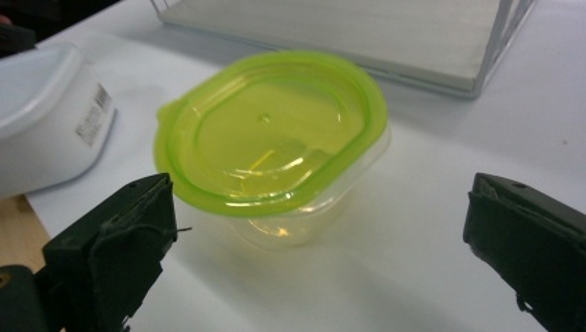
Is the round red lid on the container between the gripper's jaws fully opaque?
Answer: No, the lid on that container is green and translucent rather than red and opaque.
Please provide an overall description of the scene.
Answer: A clear plastic container with a translucent green lid rests on a white surface between two dark gripper fingers. A white container bearing a barcode label is partly visible on the left. A shallow, light-coloured tray or rack stands in the background.
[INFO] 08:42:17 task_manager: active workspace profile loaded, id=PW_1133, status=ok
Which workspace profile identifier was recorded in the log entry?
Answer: The recorded workspace profile identifier is PW_1133.
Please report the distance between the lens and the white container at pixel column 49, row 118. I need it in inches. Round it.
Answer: 8 inches
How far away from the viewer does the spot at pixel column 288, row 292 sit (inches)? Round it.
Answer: 6 inches
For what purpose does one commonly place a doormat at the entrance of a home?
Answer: A doormat is commonly placed there so that people may wipe dirt and moisture from their shoes before entering.
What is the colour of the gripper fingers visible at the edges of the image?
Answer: The gripper fingers are black or very dark in colour.
